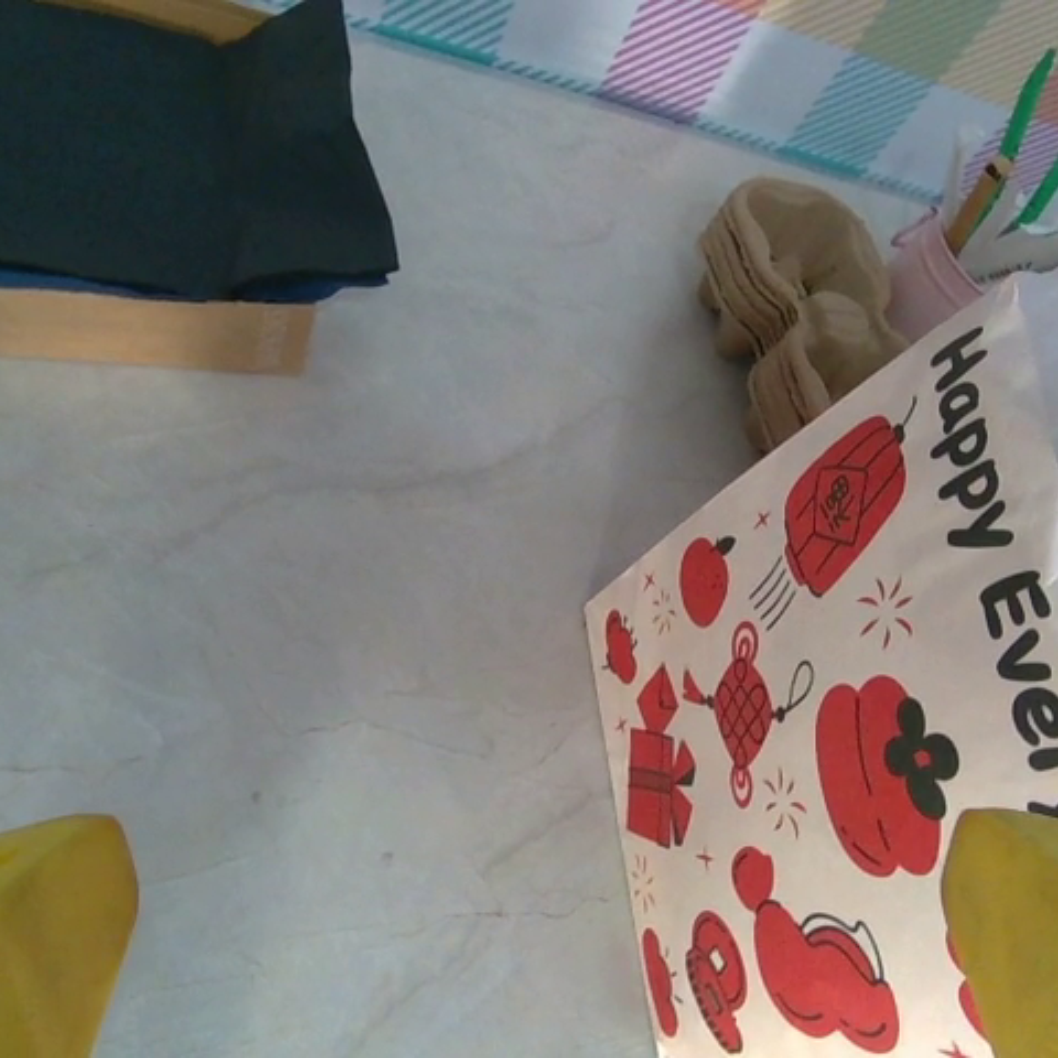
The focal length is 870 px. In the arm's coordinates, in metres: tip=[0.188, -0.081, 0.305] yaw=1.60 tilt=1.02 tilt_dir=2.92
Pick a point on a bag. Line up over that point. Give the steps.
Bag: at (858, 655)
Spot straight below the gripper: (249, 973)
Offset right in the picture ≈ 0.144 m
Offset up in the picture ≈ 0.079 m
Picture right, in the arm's axes = (cos(yaw), sin(yaw)) = (cos(1.60), sin(1.60)) = (-0.029, 1.000)
Picture up, in the arm's axes = (-sin(yaw), cos(yaw)) = (-1.000, -0.029)
Move = offset right · picture right + offset up · picture up = 0.144 · (-0.029, 1.000) + 0.079 · (-1.000, -0.029) = (-0.083, 0.142) m
New position = tip + move = (0.188, -0.081) + (-0.083, 0.142) = (0.105, 0.061) m
Distance to move = √((-0.083)² + 0.142²) = 0.164 m
Lined up before the move (within 0.02 m)? 0.164 ≥ 0.02, so no
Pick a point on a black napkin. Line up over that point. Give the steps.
Black napkin: at (157, 159)
Spot straight below the gripper: (249, 973)
Offset right in the picture ≈ -0.103 m
Offset up in the picture ≈ 0.360 m
Picture right, in the arm's axes = (cos(yaw), sin(yaw)) = (cos(1.60), sin(1.60)) = (-0.029, 1.000)
Picture up, in the arm's axes = (-sin(yaw), cos(yaw)) = (-1.000, -0.029)
Move = offset right · picture right + offset up · picture up = -0.103 · (-0.029, 1.000) + 0.360 · (-1.000, -0.029) = (-0.357, -0.113) m
New position = tip + move = (0.188, -0.081) + (-0.357, -0.113) = (-0.169, -0.194) m
Distance to move = √((-0.357)² + (-0.113)²) = 0.374 m
Lined up before the move (within 0.02 m)? 0.374 ≥ 0.02, so no
